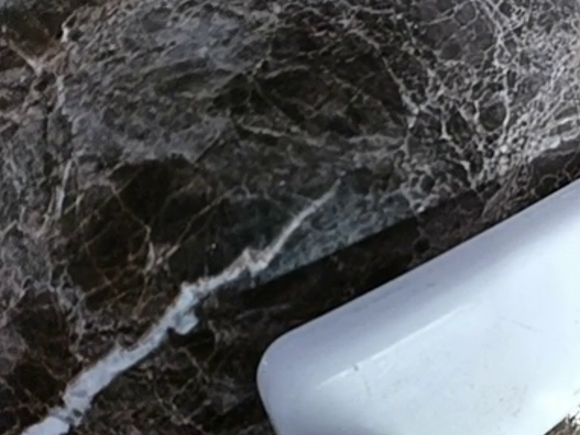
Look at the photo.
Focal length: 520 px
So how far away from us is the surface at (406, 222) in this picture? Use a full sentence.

The surface at (406, 222) appears at a camera distance of 10.5 cm.

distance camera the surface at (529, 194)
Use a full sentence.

The scene depth at the surface at (529, 194) is 11.4 cm.

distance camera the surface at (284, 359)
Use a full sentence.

The picture puts the surface at (284, 359) at a depth of 8.7 cm.

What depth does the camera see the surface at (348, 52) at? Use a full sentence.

From the viewpoint of this photo, the surface at (348, 52) is 9.5 cm away.

